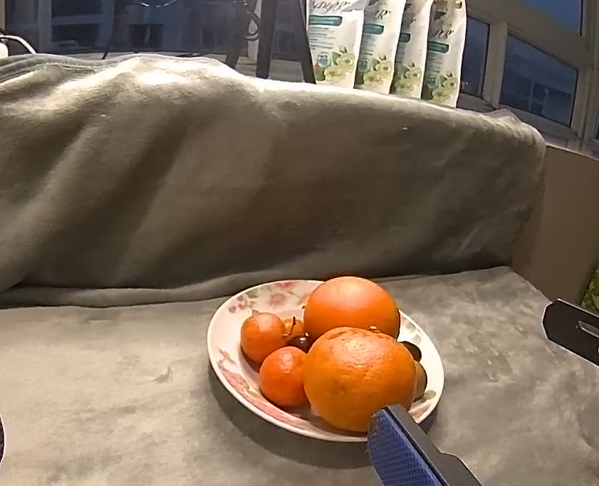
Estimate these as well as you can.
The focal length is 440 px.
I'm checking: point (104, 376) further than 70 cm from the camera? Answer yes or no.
No.
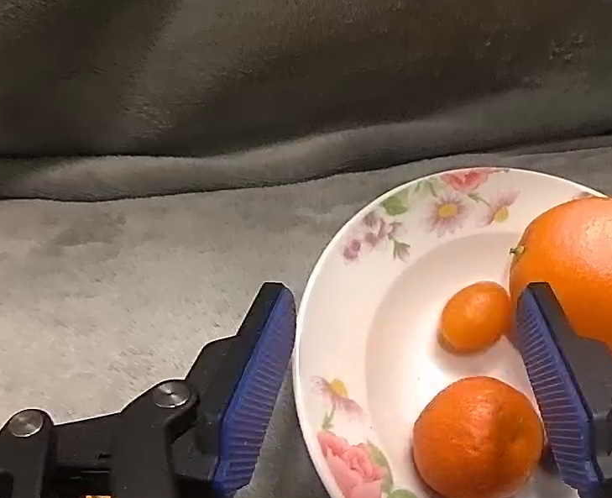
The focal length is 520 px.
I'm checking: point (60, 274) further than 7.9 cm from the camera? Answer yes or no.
Yes.
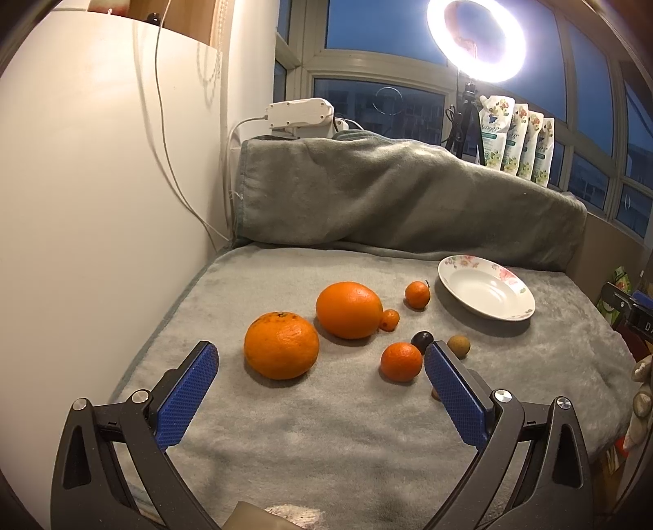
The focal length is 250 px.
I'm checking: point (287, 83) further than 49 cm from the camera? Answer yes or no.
Yes.
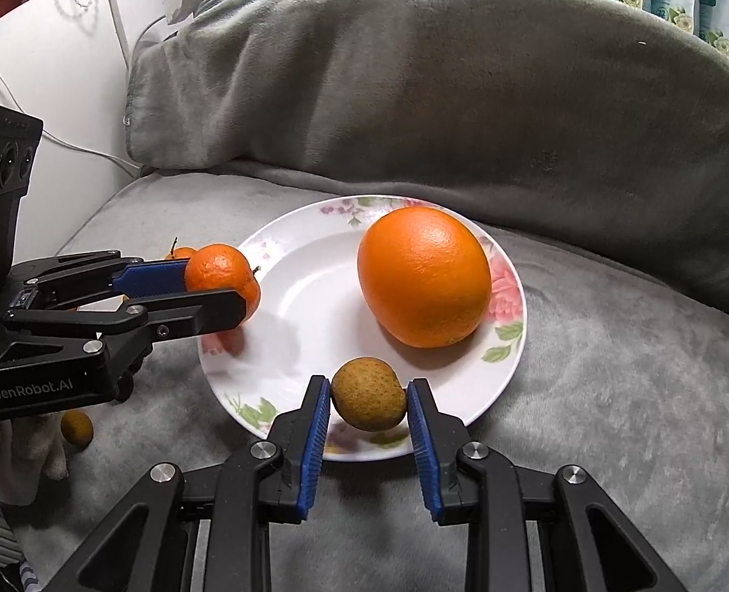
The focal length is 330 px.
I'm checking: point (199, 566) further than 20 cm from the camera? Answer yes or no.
No.
